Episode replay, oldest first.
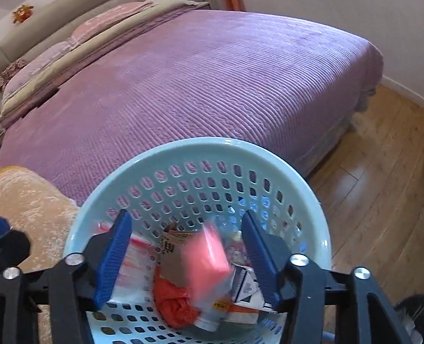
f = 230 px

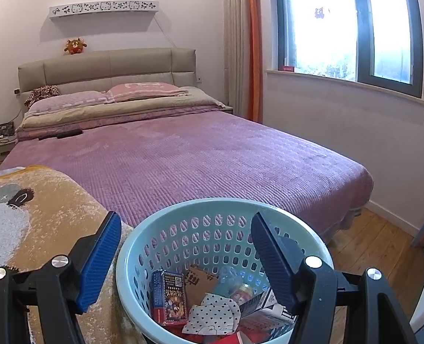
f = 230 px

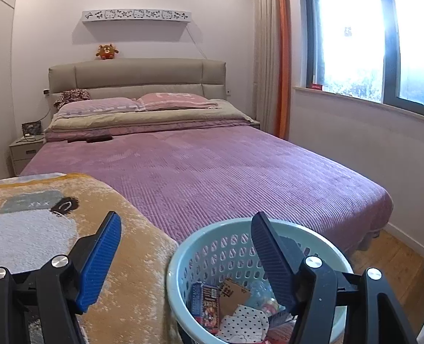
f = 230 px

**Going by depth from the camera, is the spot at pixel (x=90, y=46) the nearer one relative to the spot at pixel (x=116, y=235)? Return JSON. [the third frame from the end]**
{"value": false}

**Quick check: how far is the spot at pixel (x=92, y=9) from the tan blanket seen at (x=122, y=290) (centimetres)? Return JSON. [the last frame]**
{"value_cm": 252.7}

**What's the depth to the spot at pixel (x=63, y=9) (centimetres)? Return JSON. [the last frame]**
{"value_cm": 151.4}

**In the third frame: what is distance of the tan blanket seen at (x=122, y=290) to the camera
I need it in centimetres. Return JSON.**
{"value_cm": 21.2}

